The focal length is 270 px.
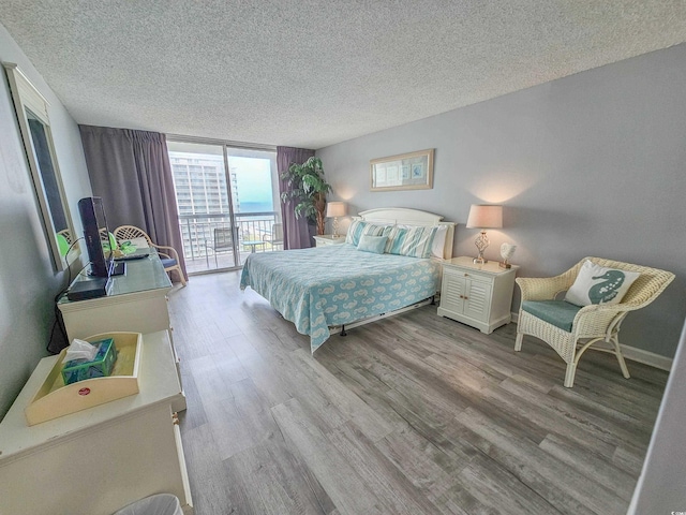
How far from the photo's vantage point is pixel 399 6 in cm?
148

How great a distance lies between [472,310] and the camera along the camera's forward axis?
2811 mm

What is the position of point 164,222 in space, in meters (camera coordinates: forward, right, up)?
(4.35, -2.88, 0.56)

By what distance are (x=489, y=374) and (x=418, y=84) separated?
8.41 feet

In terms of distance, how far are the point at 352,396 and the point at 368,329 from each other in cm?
100

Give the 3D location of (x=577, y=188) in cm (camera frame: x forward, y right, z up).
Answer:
(240, 209, 62)

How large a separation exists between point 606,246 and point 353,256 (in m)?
2.43

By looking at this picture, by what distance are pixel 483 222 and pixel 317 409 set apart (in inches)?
90.0

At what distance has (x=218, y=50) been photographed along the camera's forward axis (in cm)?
188

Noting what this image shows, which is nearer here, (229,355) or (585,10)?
(585,10)

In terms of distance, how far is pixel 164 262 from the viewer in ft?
12.8

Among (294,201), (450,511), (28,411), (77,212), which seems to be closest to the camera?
(28,411)

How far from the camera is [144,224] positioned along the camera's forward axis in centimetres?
421

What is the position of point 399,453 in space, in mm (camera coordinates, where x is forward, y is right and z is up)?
(1448, 303, -1052)

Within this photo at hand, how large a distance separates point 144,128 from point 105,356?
161 inches

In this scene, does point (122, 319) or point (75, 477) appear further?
point (122, 319)

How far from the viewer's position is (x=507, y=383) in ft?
6.48

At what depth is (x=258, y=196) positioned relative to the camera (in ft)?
18.5

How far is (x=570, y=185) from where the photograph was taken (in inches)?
96.0

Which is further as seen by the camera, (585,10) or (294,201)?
(294,201)

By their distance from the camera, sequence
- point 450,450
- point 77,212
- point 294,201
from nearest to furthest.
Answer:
point 450,450 → point 77,212 → point 294,201

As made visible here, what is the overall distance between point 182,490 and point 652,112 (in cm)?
370

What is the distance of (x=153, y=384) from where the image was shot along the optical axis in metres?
1.03
